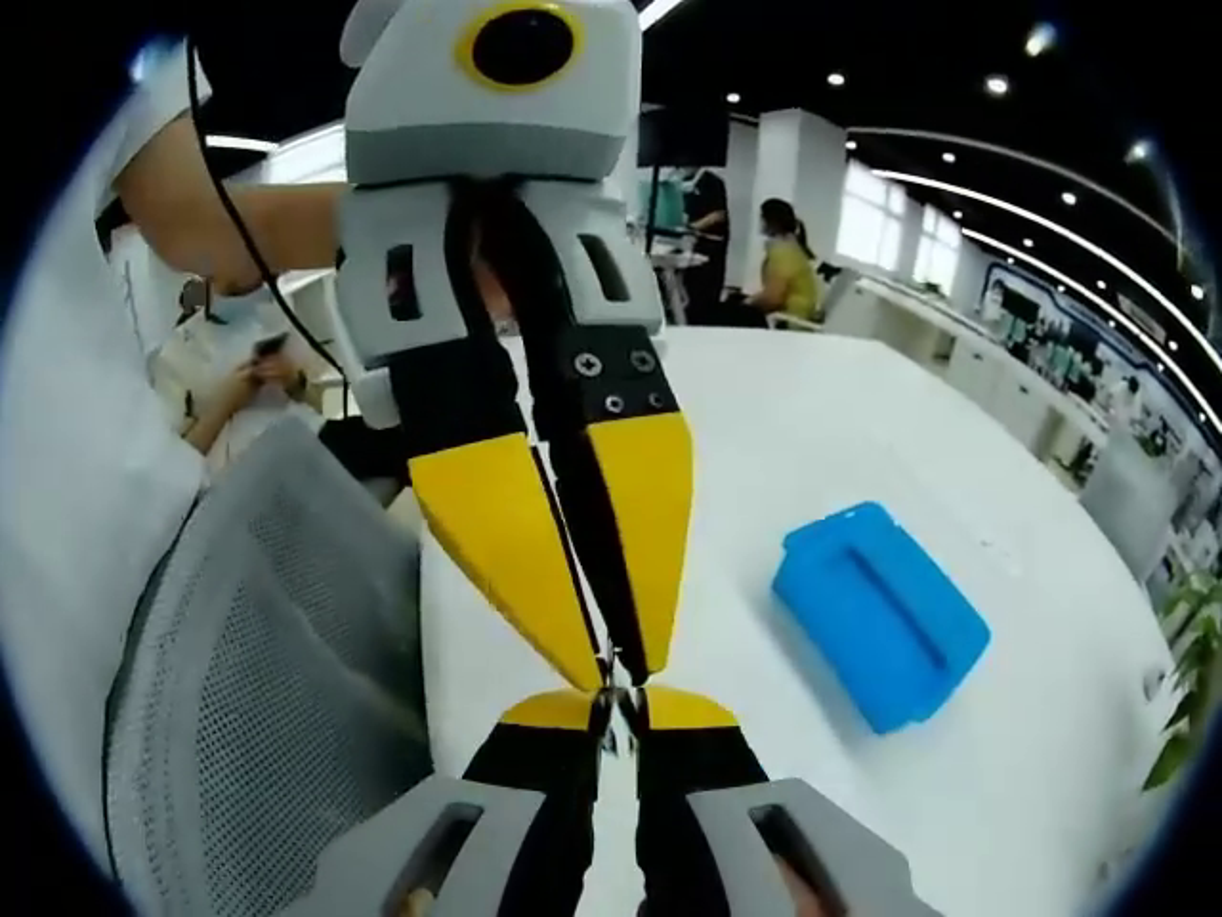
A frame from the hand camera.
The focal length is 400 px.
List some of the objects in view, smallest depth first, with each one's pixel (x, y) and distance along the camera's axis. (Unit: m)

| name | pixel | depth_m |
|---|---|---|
| blue plastic box | [894, 629] | 0.258 |
| white cabinet | [856, 314] | 2.444 |

